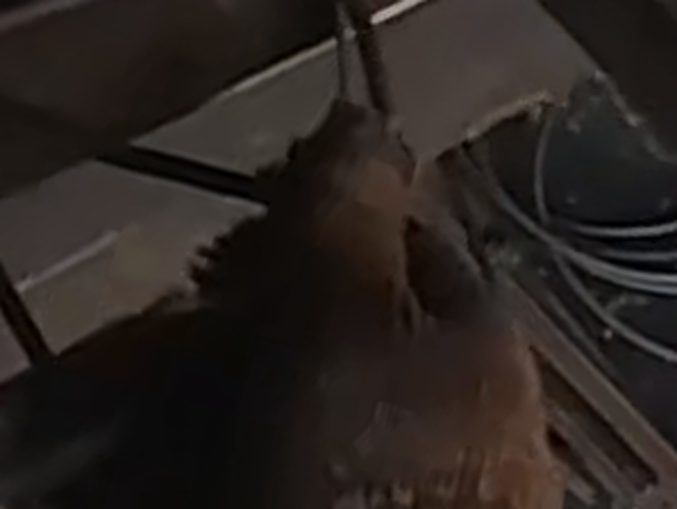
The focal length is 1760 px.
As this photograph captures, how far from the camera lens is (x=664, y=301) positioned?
3.397 feet

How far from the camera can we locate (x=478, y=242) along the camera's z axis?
1029 mm

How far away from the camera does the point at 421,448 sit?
35.0 centimetres

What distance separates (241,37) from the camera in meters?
0.44

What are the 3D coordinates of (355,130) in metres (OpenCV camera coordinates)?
(0.004, -0.028, 0.395)

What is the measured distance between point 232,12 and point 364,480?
15.1 centimetres

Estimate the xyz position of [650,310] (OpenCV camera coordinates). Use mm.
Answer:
(184, 33, 1034)

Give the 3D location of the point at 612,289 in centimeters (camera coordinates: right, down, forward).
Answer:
(16.3, 2.1, 104.4)

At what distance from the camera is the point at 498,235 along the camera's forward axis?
102.7 centimetres

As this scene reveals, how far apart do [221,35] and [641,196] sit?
0.71 metres

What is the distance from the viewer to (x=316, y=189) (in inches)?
15.36

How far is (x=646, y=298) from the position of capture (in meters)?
1.04

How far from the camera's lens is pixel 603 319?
3.359 feet

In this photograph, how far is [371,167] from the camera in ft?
1.30
